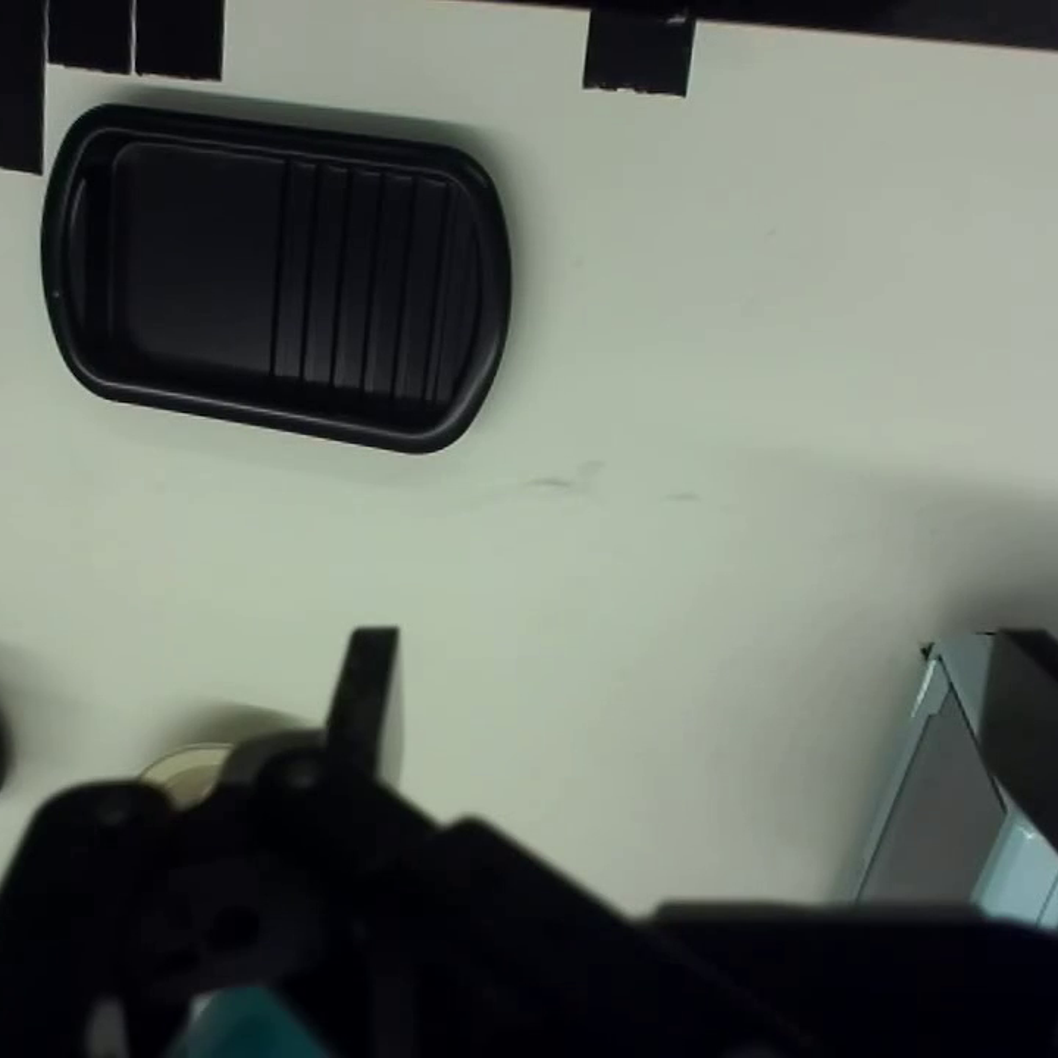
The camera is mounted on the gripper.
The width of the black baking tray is 15.1 centimetres.
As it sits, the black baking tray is 2.7 centimetres tall.
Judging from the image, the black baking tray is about 25.2 centimetres long.
